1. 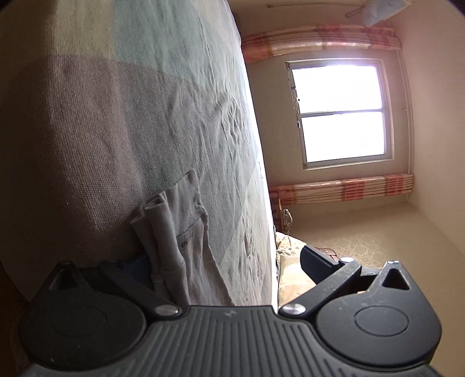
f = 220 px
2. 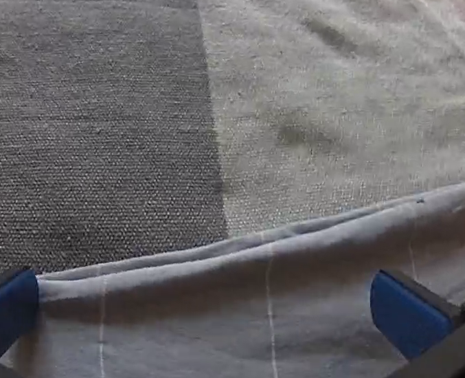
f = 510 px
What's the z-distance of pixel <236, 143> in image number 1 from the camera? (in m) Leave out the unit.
0.47
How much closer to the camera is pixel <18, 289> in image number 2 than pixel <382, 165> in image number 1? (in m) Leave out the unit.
2.33
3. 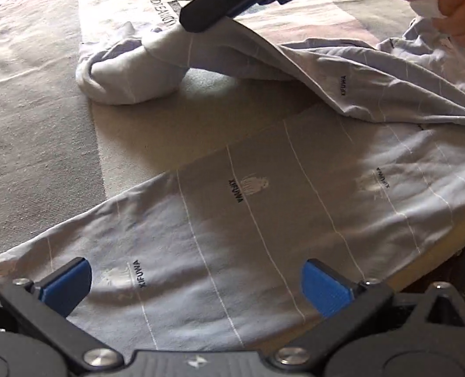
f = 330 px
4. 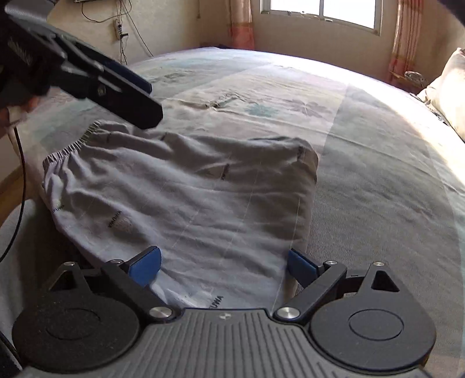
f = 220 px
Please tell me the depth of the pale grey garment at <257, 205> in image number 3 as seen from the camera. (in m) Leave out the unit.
0.22
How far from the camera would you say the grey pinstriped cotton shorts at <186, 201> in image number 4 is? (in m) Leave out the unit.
0.20
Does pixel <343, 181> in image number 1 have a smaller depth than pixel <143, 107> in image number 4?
nope
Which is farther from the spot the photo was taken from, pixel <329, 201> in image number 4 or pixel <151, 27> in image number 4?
pixel <151, 27> in image number 4
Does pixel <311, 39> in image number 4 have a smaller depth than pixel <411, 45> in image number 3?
nope
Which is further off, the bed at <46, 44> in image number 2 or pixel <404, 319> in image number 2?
bed at <46, 44> in image number 2
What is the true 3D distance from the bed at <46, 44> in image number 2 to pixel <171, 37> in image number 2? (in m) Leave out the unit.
0.06
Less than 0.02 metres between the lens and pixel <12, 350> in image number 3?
nope
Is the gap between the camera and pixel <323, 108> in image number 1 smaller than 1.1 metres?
nope
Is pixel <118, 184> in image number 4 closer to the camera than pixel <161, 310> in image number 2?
nope
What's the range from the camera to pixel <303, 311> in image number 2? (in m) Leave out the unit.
0.16
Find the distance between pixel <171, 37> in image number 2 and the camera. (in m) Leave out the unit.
0.22
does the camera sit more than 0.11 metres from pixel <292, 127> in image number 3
yep
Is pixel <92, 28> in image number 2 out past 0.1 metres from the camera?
yep
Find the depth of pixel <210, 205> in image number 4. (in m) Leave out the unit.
0.20
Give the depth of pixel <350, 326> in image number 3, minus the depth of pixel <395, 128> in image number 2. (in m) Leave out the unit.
-0.14
